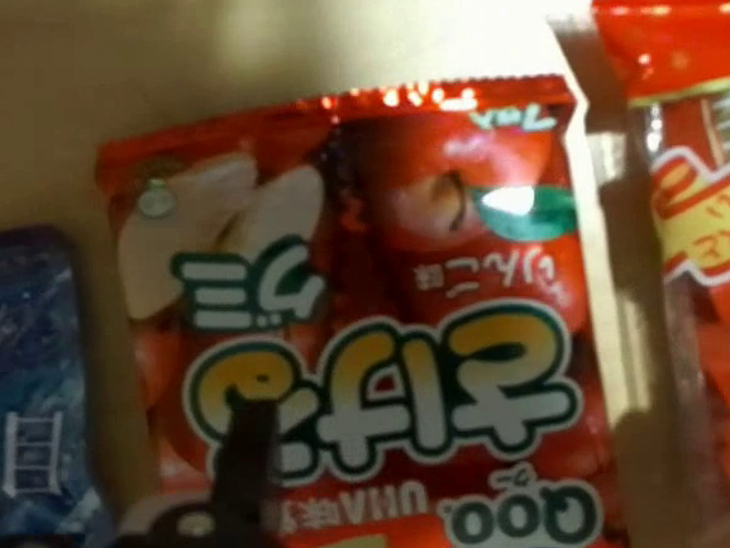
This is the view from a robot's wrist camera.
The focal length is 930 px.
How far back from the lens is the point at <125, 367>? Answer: 202 millimetres
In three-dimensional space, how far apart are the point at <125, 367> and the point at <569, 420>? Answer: 96 millimetres
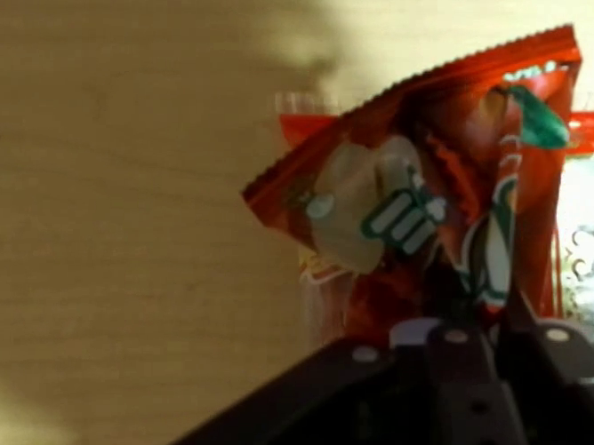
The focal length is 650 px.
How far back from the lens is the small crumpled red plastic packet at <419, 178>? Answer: 151 millimetres
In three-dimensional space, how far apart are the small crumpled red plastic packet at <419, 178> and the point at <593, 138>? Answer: 81 millimetres
